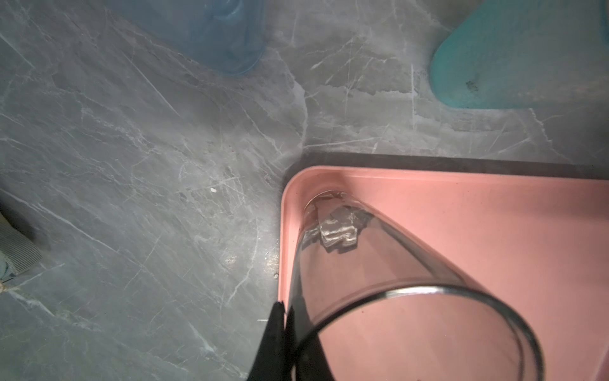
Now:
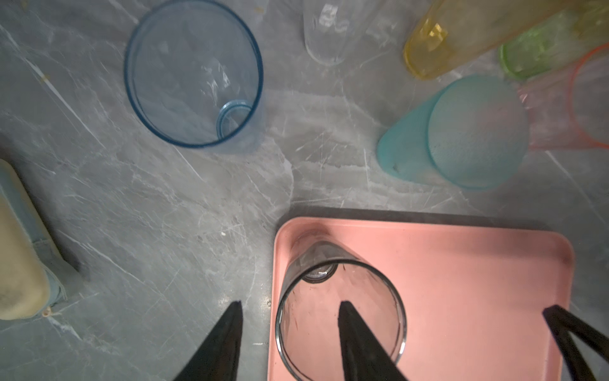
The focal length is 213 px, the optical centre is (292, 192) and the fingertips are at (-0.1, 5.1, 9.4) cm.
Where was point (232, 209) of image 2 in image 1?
[223, 156]
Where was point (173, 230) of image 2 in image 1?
[147, 186]
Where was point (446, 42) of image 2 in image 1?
out of view
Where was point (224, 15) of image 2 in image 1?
out of view
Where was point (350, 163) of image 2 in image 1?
[390, 87]
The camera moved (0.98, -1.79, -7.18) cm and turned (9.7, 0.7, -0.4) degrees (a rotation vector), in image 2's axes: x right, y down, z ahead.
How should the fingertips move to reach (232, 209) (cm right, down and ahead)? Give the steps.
Match in image 1: (223, 156)
Lens distortion: small, but non-square pixels can throw off triangulation
Estimated depth: about 27.3 cm
Right of the camera: about -7.7 cm
Down from the camera: about 2.0 cm
From the fingertips = (right, down, depth) - fingertips = (-7.7, 2.0, 27.3) - (-0.1, 5.1, 9.4) = (-7.6, -3.1, 17.9) cm
Between the fingers? no
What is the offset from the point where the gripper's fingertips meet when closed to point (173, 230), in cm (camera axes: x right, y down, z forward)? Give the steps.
Match in image 1: (147, 186)
Lens distortion: small
Corrected for the turn = (147, 186) rotated by (-9.7, -0.7, 0.4) degrees = (142, 221)
Parallax in x = 142 - 173 = -31 px
Pixels from centre = 142 - 292 = -150 px
Depth = (focal length * move right - pixels from centre * move ahead) / parallax = (213 * 0.98 - (-150) * (-7.18)) / (-31) = (208.74 - 1077) / (-31) = -868.26 / (-31) = 28.0 cm
Right of the camera: about -15.5 cm
Down from the camera: about 4.6 cm
From the fingertips = (right, down, depth) - fingertips = (-15.5, 4.6, 28.0) - (-0.1, 5.1, 9.4) = (-15.4, -0.5, 18.6) cm
Between the fingers? no
